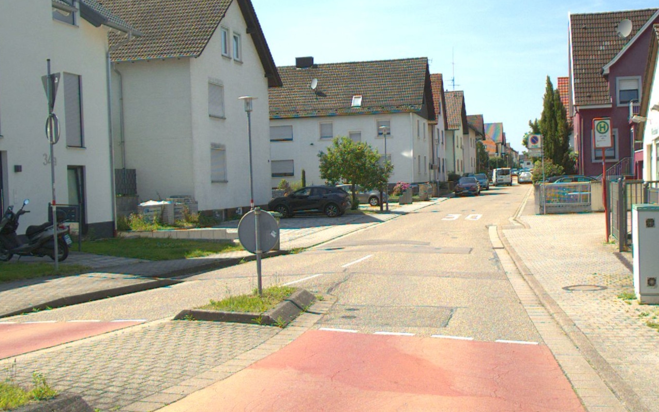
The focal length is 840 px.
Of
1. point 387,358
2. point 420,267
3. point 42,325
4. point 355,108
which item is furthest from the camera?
point 355,108

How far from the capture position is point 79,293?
14.9 metres

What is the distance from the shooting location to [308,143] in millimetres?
69468

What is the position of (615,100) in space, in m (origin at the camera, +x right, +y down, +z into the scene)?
(15.56, -5.48, 44.74)

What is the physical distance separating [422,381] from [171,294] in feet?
27.6

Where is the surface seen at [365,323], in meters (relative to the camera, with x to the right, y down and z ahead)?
(0.47, 1.44, 10.73)

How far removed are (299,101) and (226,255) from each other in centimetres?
4871

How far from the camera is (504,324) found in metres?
10.6

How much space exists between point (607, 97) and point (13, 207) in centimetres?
3340

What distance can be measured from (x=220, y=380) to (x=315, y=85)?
64809 millimetres

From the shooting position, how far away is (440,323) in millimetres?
10662

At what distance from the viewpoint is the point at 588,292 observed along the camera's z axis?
514 inches

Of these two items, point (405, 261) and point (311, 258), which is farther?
point (311, 258)

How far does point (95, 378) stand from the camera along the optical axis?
7.54 metres

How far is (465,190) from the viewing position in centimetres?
6771

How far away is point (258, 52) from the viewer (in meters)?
44.0

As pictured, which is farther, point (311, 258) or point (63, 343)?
point (311, 258)

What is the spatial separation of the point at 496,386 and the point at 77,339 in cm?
520

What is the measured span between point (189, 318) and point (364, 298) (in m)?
3.30

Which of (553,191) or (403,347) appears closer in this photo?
(403,347)

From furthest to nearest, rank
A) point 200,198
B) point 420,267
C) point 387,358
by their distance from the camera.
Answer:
point 200,198, point 420,267, point 387,358

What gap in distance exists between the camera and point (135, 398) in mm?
6781

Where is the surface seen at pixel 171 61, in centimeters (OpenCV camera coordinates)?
(-671, -585, 3596)
